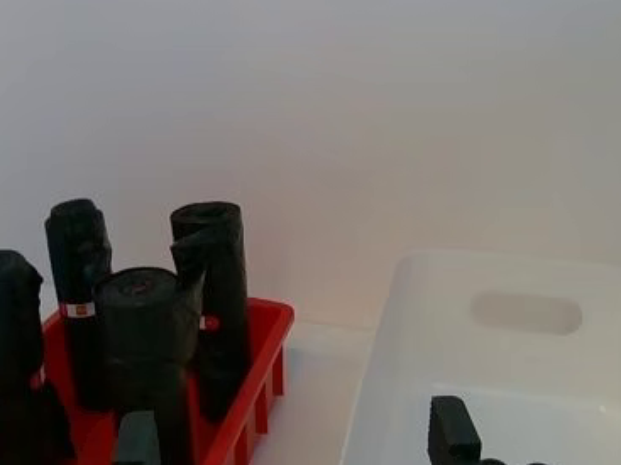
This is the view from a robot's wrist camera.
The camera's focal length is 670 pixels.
(1) The surface at <503, 374> — depth?
1) 36.7 cm
2) 73.5 cm
3) 51.9 cm
4) 26.0 cm
Solution: 3
(2) I want to know how far the surface at <405, 19> is from the camera.
1) 107.5 cm
2) 50.3 cm
Solution: 2
(3) Tell me how far into the scene the surface at <498, 129> sits, measured from the camera.
1) 30.0 cm
2) 52.0 cm
Solution: 2
(4) delta depth the surface at <378, 222> vs the surface at <606, 311>?
1) 4.4 cm
2) 9.2 cm
3) 1.0 cm
4) 2.1 cm
Solution: 2
